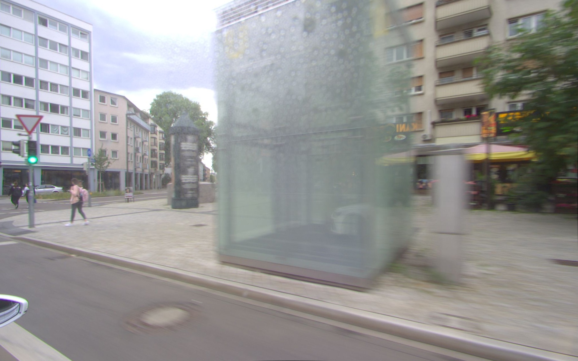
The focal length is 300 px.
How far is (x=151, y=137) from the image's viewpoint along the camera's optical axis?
224 feet

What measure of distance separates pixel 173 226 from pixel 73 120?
44.3m

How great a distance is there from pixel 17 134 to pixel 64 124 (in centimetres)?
553

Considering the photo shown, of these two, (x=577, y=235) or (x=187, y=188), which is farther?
(x=187, y=188)

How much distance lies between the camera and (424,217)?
11.4 m

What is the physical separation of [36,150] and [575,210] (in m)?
53.9

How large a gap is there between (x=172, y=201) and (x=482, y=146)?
57.2 feet

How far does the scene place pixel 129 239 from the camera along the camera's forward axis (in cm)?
787

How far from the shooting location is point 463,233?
160 inches

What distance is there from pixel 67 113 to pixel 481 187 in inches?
2043

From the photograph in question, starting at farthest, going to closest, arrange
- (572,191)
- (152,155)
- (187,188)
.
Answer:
(152,155) → (187,188) → (572,191)

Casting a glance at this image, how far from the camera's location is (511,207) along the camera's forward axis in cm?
1258

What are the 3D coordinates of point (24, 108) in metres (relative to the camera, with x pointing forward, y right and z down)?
(38.85, -34.82, -9.83)

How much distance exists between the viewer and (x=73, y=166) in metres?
43.9

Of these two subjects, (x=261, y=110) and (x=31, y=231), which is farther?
(x=31, y=231)

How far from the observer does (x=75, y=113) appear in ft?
144

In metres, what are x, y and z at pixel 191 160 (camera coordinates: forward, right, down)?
(16.66, -5.52, -1.38)

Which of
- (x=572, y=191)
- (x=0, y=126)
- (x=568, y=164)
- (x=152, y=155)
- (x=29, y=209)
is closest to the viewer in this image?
(x=568, y=164)

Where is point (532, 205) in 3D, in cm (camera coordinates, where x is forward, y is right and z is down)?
(1210, 996, 78)

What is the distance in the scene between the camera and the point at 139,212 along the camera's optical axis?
1490 cm

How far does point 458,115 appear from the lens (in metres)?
22.1

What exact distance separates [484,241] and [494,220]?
3781mm

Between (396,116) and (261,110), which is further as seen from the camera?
(396,116)
